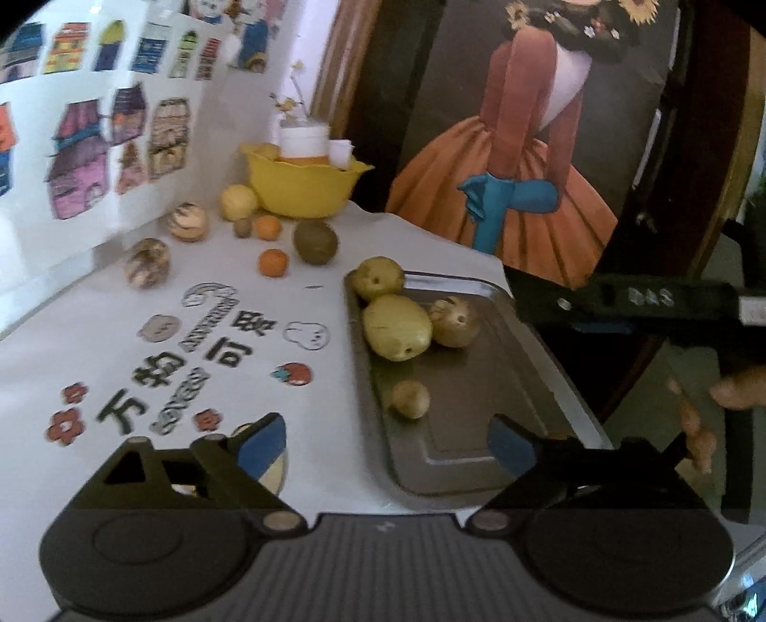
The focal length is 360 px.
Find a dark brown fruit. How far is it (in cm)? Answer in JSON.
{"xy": [315, 240], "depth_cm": 39.7}
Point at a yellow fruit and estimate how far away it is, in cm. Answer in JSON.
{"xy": [238, 202], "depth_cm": 45.0}
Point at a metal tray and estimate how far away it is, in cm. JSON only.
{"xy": [517, 335], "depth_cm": 37.7}
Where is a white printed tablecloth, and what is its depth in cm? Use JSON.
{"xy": [144, 335], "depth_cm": 24.3}
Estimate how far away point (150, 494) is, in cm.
5.9
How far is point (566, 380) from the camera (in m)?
0.307
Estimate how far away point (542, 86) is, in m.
0.629
